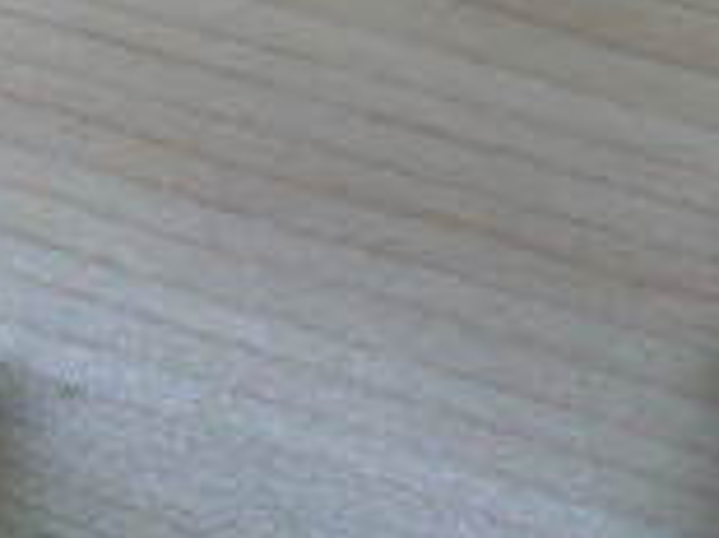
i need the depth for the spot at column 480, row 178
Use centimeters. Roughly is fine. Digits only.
12
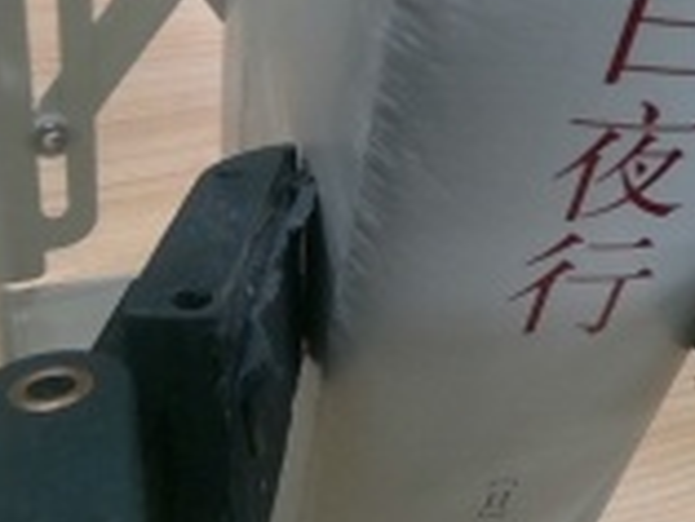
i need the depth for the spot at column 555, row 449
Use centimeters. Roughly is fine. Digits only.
10
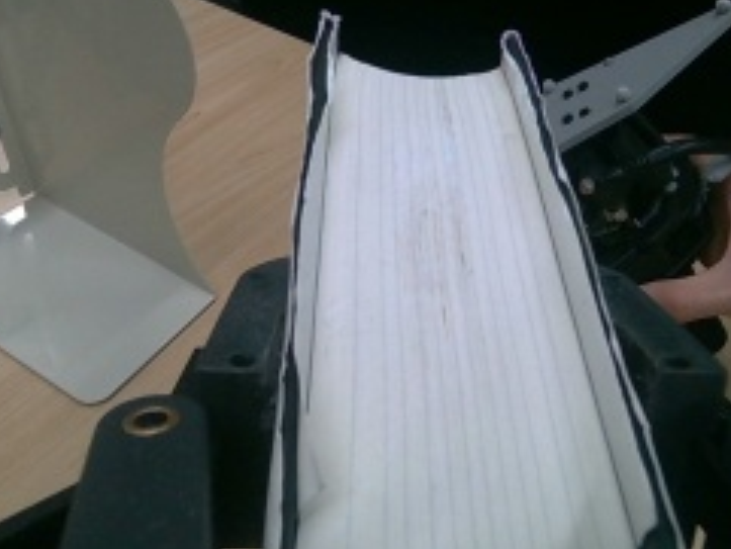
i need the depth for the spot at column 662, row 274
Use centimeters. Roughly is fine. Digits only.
28
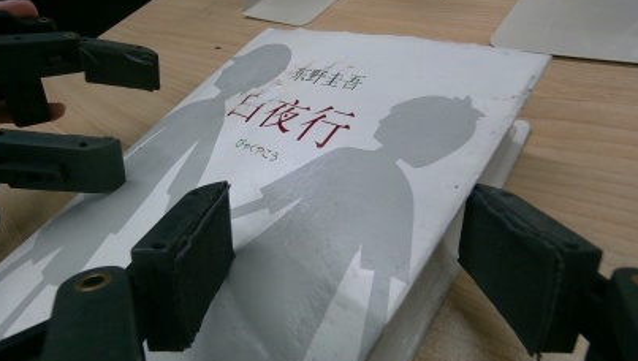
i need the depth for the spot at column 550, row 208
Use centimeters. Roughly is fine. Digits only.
13
